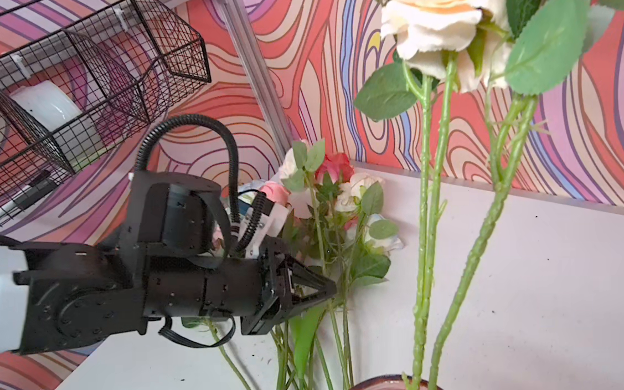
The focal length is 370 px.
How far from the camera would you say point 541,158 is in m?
0.566

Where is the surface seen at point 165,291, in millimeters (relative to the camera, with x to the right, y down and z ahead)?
(-118, 76, 322)

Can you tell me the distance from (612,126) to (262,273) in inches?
19.94

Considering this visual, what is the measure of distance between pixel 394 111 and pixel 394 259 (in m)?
0.397

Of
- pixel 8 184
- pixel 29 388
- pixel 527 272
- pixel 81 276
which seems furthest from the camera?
pixel 29 388

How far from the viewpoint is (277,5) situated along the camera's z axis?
747 mm

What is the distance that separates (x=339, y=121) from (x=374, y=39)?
201 mm

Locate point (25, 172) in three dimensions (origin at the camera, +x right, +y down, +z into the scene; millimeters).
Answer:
(-395, -28, 581)

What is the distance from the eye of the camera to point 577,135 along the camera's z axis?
51.2cm

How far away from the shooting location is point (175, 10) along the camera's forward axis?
725 millimetres

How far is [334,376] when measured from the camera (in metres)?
0.462

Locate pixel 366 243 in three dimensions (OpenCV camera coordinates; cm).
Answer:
(8.7, 7.1, 56.9)

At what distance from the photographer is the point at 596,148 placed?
50.4cm

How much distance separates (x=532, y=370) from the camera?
37.9cm

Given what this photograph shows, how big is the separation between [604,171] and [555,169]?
6.8 centimetres

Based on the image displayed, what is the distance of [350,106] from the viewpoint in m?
0.775

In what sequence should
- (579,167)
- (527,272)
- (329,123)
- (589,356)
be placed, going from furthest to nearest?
(329,123)
(579,167)
(527,272)
(589,356)

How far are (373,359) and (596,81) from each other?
0.457m

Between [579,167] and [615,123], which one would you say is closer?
[615,123]

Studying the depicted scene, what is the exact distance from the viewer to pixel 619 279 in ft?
1.372

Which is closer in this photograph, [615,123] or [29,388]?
[615,123]

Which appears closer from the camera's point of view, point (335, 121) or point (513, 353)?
point (513, 353)

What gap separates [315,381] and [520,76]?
0.426m
